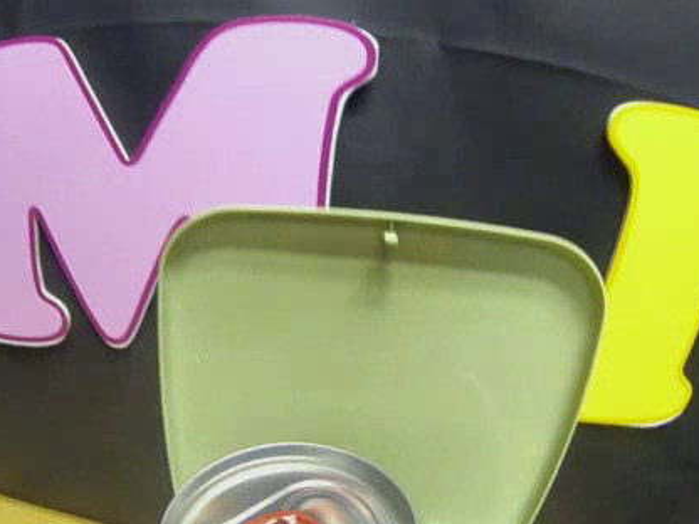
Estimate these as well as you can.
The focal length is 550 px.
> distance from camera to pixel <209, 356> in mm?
223 mm
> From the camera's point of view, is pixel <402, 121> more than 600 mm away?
no
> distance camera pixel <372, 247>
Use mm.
208 mm
